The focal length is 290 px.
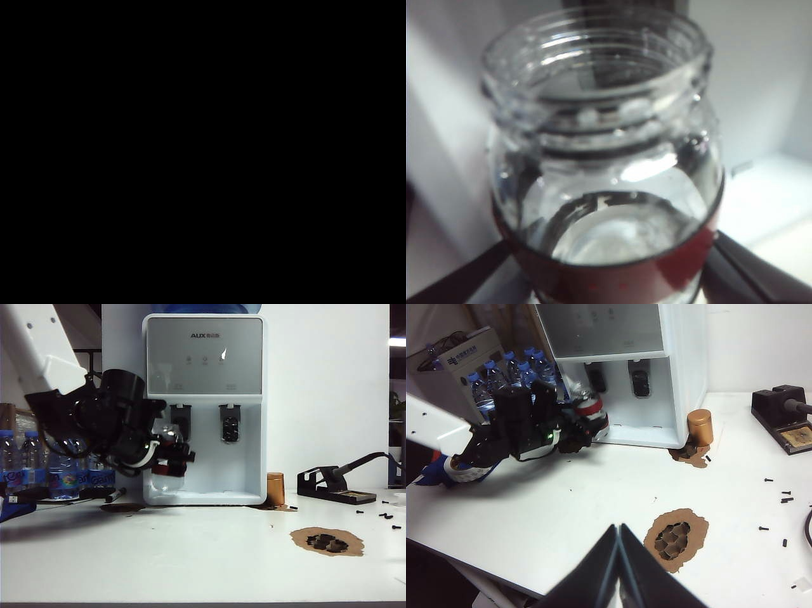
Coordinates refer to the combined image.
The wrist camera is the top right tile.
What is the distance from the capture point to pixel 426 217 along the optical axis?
28.5 centimetres

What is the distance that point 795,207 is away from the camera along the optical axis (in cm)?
21.6

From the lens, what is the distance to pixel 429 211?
0.292 metres

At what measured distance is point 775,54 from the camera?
22.8cm

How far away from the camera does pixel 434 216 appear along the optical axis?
28.3 cm

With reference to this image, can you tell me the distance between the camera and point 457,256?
25.0cm

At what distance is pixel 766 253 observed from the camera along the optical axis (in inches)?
7.83

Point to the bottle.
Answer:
[605, 164]

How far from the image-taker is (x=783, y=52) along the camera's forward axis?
0.745ft
